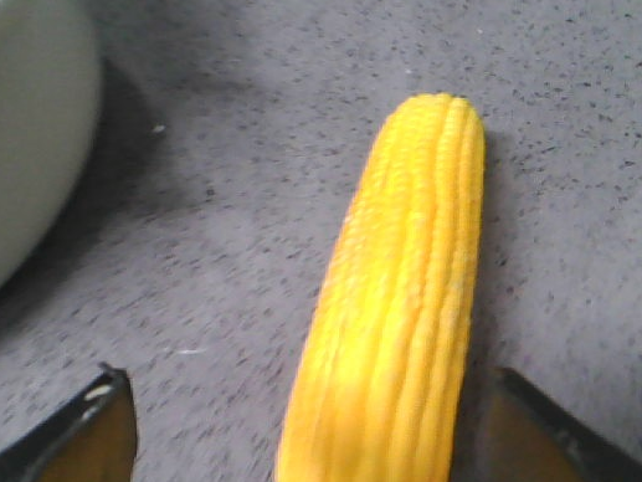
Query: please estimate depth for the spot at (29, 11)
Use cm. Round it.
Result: 17 centimeters
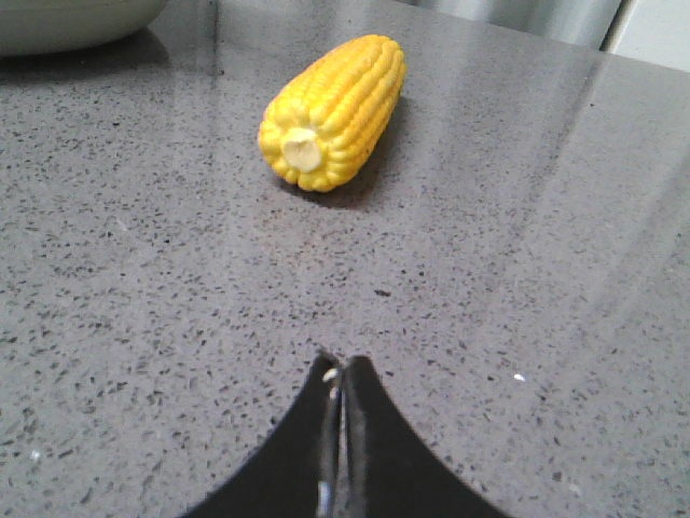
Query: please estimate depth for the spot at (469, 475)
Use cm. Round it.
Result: 15 centimeters
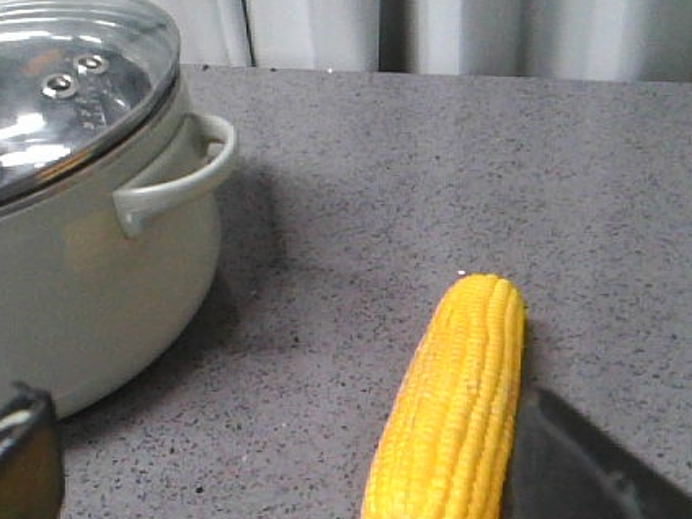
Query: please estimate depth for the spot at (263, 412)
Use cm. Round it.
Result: 39 centimeters
